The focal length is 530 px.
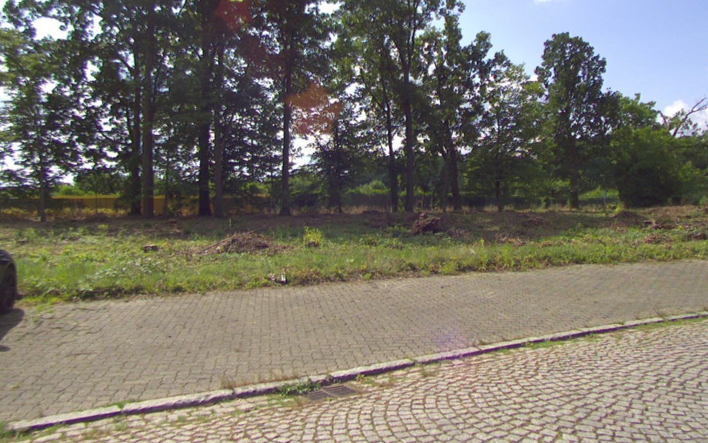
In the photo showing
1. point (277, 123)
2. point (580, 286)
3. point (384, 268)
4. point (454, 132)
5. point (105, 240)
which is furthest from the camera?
point (454, 132)

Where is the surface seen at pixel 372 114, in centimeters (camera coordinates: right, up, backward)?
(180, 999, -5080)

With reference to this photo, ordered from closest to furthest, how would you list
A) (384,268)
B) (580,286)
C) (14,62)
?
(580,286) → (384,268) → (14,62)

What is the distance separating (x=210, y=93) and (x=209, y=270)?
86.8 ft

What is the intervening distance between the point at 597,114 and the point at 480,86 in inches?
674

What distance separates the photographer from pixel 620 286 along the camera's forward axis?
9.85m

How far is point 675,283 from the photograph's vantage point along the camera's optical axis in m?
10.2

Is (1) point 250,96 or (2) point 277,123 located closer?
(1) point 250,96

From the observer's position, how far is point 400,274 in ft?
36.7

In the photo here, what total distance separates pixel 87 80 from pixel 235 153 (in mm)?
13274

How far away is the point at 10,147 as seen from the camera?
3614 cm

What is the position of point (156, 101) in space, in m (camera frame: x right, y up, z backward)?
(-13.42, 7.83, -35.29)

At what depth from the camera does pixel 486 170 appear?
2153 inches

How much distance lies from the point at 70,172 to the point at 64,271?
31.5 metres

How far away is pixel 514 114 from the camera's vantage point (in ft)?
186

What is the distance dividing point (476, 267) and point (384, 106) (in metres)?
49.6

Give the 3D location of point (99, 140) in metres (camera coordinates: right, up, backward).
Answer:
(-17.59, 5.40, -35.94)

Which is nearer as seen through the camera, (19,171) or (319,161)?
(19,171)

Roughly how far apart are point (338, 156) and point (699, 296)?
121 feet

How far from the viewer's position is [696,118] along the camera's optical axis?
78496mm

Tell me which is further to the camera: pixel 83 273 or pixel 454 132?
pixel 454 132

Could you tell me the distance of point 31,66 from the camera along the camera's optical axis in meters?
31.6

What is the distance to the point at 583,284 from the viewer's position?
10025 millimetres
